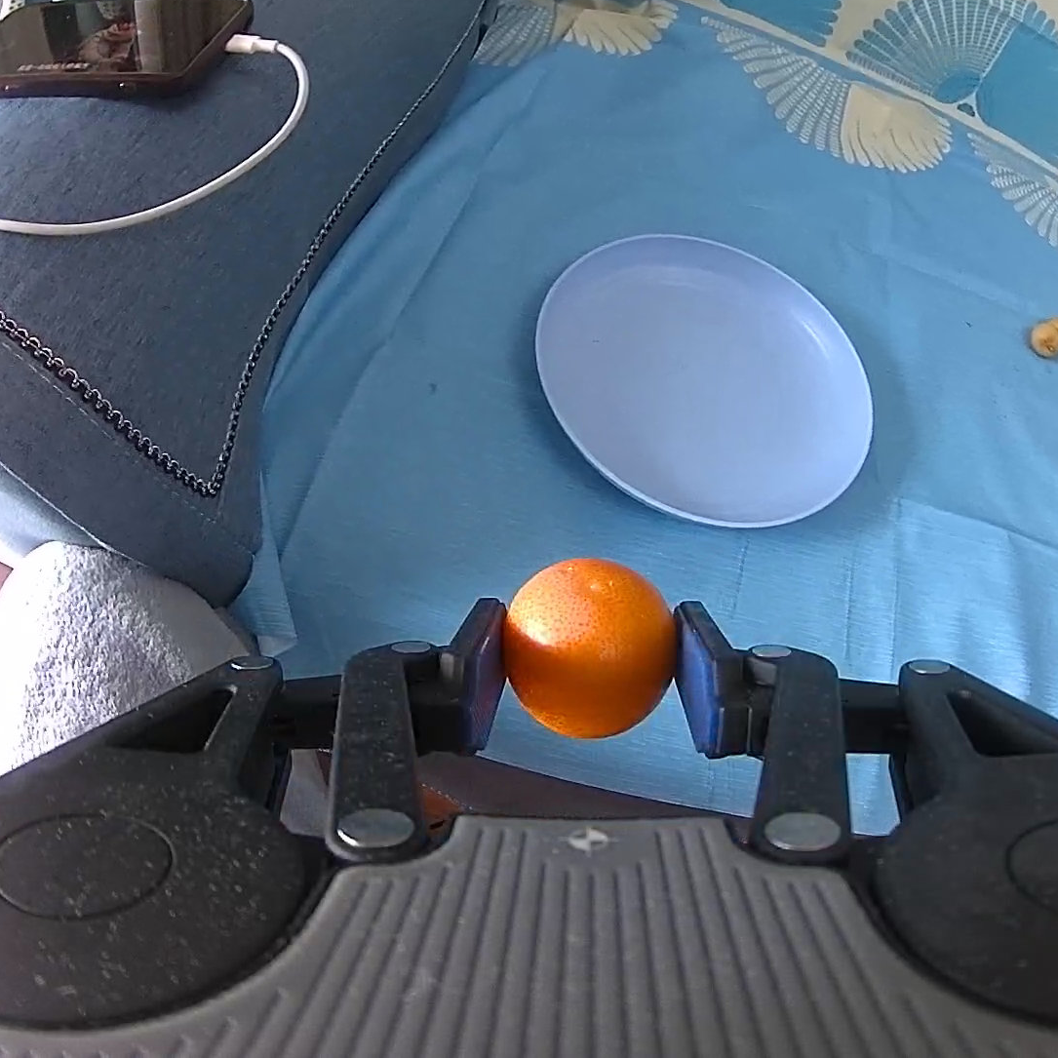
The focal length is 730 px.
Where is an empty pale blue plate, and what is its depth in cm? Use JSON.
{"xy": [702, 376], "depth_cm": 40.2}
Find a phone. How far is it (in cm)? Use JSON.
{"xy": [97, 47], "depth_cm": 22.8}
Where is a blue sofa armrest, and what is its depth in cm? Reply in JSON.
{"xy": [157, 259], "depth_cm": 23.0}
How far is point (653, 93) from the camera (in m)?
0.53
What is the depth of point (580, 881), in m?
0.05
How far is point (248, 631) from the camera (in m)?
0.28
